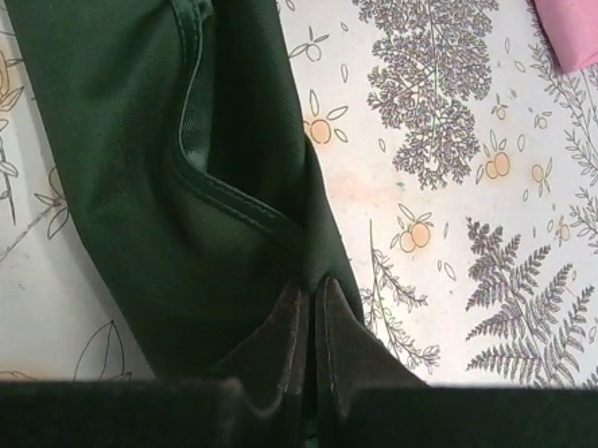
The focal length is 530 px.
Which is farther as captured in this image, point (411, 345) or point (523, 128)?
point (523, 128)

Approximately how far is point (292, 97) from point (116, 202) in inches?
2.35

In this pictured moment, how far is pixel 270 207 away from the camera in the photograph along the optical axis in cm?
15.1

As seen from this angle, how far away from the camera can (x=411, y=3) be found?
23.0 centimetres

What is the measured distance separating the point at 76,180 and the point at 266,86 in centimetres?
6.1

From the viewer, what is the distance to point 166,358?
0.508 feet

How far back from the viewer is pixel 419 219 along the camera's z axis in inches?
8.72

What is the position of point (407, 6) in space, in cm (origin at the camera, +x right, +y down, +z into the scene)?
(4.7, -9.5, 22.9)

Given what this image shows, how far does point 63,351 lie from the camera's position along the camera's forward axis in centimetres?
16.2

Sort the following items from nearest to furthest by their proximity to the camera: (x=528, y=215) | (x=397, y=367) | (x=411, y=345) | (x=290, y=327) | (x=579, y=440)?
(x=579, y=440) → (x=397, y=367) → (x=290, y=327) → (x=411, y=345) → (x=528, y=215)

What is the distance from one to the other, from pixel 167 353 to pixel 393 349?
9.6cm

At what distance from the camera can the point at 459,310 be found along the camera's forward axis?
227 millimetres

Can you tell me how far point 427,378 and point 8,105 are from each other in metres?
0.18

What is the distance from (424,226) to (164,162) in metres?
0.12

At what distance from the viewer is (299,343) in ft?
0.32

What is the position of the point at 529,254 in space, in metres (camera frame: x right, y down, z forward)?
(0.110, 0.015, 0.248)

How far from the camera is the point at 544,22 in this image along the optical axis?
0.26 metres

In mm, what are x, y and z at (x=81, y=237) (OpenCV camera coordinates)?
(-63, 4, 155)

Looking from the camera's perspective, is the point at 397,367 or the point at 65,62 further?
the point at 65,62

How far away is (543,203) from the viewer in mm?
255

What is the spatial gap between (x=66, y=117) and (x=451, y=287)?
162mm

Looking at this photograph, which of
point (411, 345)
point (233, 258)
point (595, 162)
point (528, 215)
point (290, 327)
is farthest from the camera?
point (595, 162)

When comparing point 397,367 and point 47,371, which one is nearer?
point 397,367
